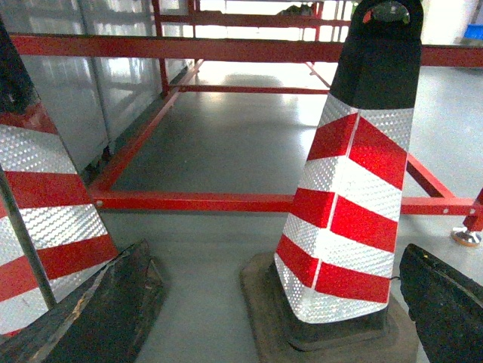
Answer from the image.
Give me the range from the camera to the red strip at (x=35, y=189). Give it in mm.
455
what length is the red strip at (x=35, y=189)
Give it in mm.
121
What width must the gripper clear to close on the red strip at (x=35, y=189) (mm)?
52
